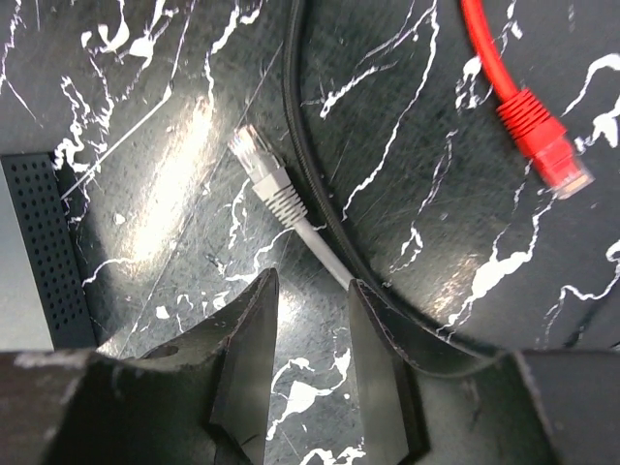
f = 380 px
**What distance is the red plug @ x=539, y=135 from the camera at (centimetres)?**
~13.9 cm

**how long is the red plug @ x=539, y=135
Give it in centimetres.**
~4.5 cm

